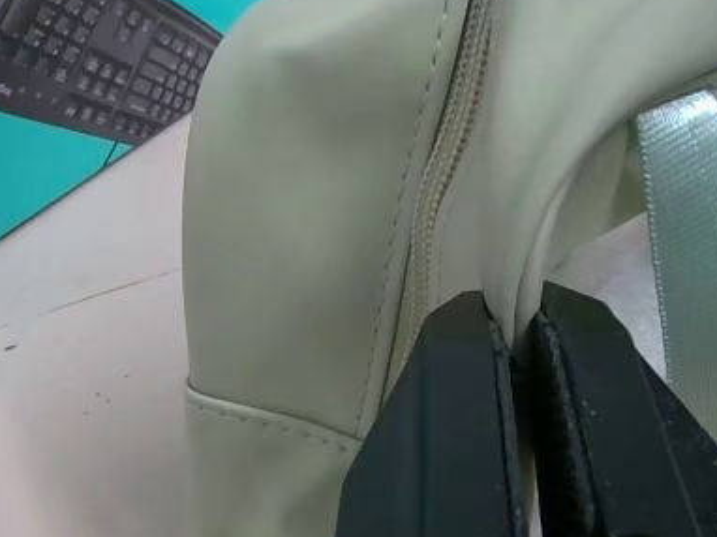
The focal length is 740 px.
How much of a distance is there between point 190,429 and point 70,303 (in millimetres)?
167

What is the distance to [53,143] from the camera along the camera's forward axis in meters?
0.341

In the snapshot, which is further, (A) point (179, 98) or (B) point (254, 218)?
(A) point (179, 98)

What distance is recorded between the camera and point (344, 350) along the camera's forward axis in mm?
129

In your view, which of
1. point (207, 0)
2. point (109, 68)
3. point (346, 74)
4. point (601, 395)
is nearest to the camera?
point (601, 395)

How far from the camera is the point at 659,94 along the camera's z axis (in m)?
0.102

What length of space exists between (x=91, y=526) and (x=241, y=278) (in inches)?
4.60

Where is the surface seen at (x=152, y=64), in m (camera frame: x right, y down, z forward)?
(-0.106, -0.107, 0.400)

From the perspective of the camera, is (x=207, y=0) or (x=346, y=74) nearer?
(x=346, y=74)

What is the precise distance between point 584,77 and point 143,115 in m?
0.341

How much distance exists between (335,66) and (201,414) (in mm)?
71

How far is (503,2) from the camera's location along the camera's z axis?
4.09 inches

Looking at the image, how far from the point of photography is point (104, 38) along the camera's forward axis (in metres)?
0.360

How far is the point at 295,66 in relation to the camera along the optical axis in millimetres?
118

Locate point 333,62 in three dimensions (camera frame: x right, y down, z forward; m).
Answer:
(-0.004, -0.032, 0.116)

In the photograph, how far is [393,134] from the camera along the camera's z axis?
0.115 meters

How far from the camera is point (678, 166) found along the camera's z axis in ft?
0.354

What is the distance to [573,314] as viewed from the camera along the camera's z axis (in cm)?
8.4

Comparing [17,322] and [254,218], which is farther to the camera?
[17,322]

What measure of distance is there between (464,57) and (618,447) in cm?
6.5

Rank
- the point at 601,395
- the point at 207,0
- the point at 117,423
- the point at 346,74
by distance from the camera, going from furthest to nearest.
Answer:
the point at 207,0 > the point at 117,423 > the point at 346,74 > the point at 601,395

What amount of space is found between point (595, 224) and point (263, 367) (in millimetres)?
64

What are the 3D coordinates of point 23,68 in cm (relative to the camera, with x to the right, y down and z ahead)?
(-13.5, -8.2, 31.7)
